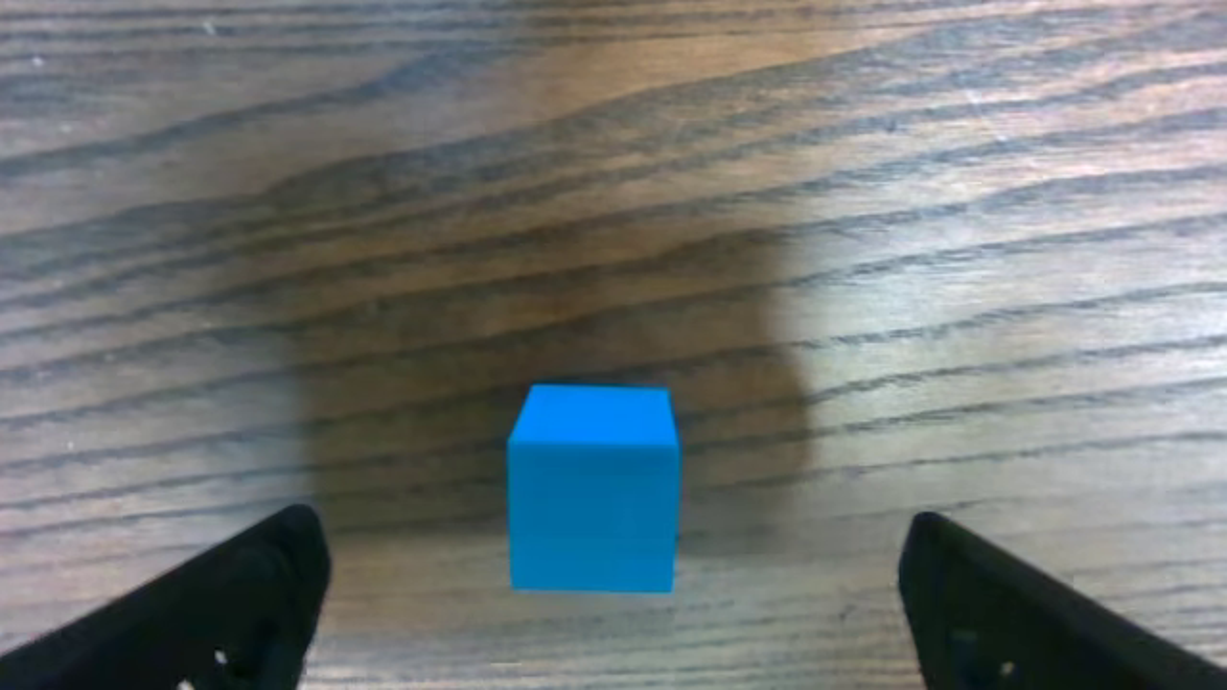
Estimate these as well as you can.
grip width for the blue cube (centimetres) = 2.6
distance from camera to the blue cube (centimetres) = 9.4
